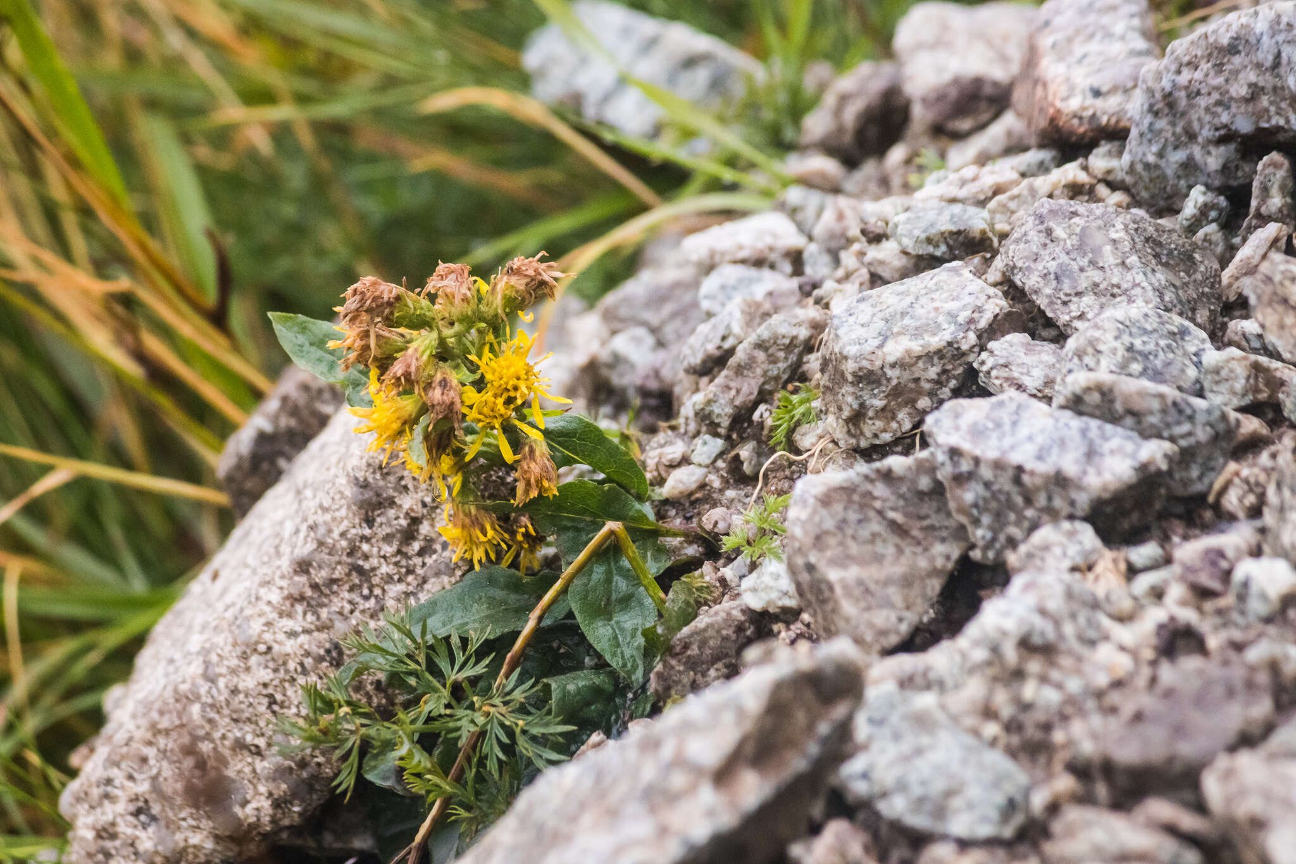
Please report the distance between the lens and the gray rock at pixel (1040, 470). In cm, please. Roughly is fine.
13 centimetres.
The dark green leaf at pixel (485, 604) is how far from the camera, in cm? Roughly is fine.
16 centimetres.
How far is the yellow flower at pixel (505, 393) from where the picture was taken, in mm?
150 millimetres.
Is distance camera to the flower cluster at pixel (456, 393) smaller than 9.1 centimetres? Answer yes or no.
No.
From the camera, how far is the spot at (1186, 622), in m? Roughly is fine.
0.12 metres.
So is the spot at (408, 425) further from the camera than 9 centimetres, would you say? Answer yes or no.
Yes.
